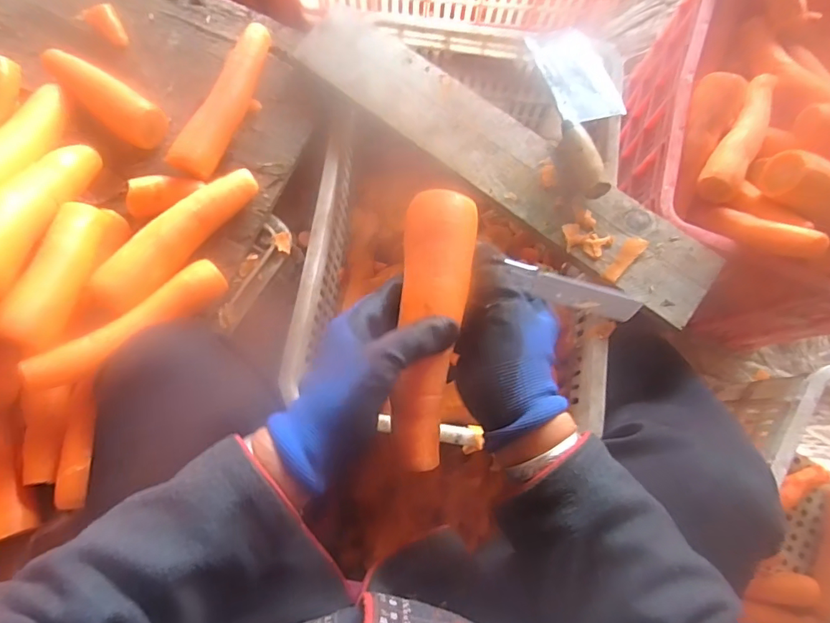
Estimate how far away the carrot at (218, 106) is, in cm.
54.9
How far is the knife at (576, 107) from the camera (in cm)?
56.8
